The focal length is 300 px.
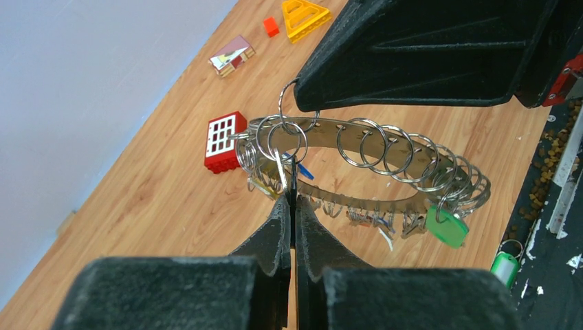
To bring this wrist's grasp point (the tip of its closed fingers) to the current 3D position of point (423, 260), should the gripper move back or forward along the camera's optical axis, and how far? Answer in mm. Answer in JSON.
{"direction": "forward", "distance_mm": 188}

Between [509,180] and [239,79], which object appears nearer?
[509,180]

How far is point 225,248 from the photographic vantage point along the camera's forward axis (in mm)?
445

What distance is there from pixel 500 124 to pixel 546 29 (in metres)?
0.34

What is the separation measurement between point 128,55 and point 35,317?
20.80 inches

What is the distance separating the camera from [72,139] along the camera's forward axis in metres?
0.59

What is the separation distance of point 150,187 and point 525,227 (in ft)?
1.93

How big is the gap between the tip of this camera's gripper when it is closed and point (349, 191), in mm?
270

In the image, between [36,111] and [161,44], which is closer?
[36,111]

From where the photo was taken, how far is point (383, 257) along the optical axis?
0.35 m

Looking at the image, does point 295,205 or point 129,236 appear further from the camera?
point 129,236

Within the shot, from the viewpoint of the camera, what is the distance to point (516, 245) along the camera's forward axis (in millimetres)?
316

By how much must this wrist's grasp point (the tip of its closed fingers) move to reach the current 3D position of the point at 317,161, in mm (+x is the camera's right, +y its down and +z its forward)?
(32, -27, 304)

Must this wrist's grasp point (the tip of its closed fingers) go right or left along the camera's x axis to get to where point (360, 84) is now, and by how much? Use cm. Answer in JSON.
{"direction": "right", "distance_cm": 2.6}

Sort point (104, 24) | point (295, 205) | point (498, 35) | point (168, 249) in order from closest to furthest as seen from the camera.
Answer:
point (498, 35), point (295, 205), point (168, 249), point (104, 24)

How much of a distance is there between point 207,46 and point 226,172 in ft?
1.26

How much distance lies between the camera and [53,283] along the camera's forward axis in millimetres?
554

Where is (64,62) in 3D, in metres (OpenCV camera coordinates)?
(-0.430, -0.194, 0.544)

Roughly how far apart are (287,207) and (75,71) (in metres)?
0.64

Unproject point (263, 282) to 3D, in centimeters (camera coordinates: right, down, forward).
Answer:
(-0.4, 1.5, 3.9)

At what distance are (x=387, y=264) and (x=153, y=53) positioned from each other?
2.109ft

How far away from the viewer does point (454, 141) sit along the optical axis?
0.38m

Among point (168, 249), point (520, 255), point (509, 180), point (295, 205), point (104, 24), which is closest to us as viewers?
point (295, 205)

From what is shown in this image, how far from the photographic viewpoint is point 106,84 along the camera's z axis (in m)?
0.61

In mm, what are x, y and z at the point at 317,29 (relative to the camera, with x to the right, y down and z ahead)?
(42, -276, 592)

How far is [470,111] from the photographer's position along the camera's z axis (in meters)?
0.40

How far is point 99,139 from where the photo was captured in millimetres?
631
